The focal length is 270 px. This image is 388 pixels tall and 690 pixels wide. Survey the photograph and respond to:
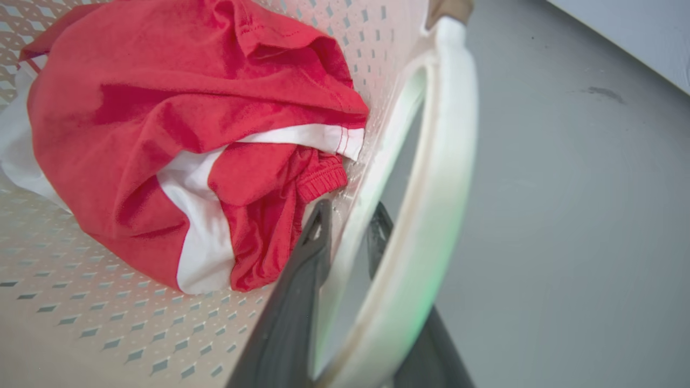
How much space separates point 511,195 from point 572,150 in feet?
0.347

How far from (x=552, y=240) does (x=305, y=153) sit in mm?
352

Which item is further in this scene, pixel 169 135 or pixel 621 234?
pixel 621 234

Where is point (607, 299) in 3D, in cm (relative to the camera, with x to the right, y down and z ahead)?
(34.5, 14.1, 32.5)

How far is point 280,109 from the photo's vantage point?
0.176 metres

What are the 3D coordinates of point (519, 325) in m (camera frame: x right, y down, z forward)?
(0.185, 0.140, 0.268)

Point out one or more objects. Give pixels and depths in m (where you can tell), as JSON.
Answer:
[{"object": "paler band", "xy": [646, 33]}, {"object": "garment", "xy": [161, 123], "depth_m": 0.152}]

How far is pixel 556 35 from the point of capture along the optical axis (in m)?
0.365

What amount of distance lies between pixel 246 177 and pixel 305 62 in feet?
0.295

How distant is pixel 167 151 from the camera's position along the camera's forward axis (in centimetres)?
15.6

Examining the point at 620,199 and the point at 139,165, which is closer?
the point at 139,165

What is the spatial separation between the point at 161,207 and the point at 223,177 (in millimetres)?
41

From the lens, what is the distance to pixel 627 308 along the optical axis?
0.321 meters

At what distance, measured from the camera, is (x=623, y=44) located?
0.346 metres

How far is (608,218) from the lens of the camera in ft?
1.104

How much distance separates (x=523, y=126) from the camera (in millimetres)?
359

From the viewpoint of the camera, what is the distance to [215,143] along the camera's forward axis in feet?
0.543

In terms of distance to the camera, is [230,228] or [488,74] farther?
[488,74]
